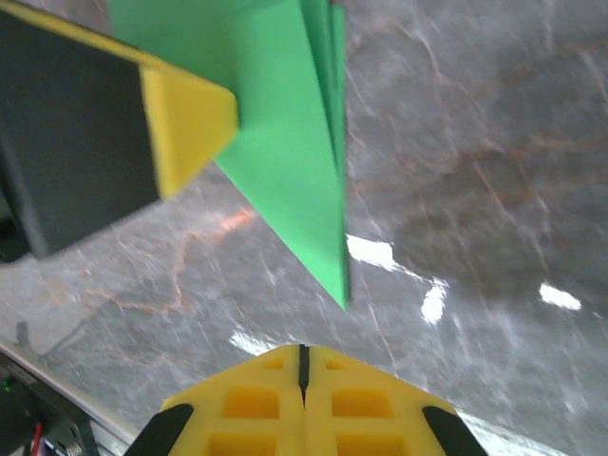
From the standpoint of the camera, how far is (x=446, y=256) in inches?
4.15

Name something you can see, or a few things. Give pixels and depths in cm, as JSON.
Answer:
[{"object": "paper", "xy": [285, 142], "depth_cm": 12.0}]

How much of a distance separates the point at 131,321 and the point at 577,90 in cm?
22.8

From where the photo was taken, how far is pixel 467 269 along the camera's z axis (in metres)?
0.103

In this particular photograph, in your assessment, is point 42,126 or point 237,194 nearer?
point 42,126

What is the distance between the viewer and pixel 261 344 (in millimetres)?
160

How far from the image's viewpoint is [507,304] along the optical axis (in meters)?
0.101

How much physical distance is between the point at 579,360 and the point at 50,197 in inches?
5.43

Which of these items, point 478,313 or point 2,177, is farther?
point 478,313

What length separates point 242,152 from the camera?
0.428 ft

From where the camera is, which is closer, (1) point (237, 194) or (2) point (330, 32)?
(2) point (330, 32)

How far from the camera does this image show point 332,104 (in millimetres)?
108

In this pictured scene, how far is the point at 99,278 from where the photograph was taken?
0.718ft

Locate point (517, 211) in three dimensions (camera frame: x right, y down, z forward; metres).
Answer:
(0.052, -0.003, 0.092)

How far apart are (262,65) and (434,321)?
9.5cm

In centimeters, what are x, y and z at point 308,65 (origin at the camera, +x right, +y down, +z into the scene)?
(0.0, -4.6, 10.7)

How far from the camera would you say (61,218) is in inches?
3.52

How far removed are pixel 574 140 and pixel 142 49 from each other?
14.3 centimetres
